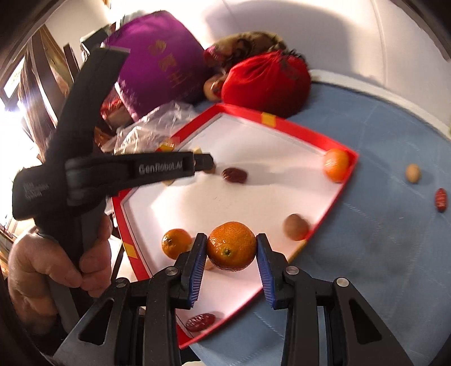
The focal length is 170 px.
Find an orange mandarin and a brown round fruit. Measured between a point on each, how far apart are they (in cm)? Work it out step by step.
Orange mandarin: pixel (231, 245), depth ≈ 10.5 cm
Brown round fruit: pixel (294, 226), depth ≈ 13.8 cm
Gap across the image ≈ 5.4 cm
Depth gap = 13.8 − 10.5 = 3.3 cm
Distance = √(gap across the image² + depth gap²) = √(5.4² + 3.3²) = 6.3 cm
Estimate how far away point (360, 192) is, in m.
0.144
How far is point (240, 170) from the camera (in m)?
0.201
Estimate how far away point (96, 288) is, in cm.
8.5
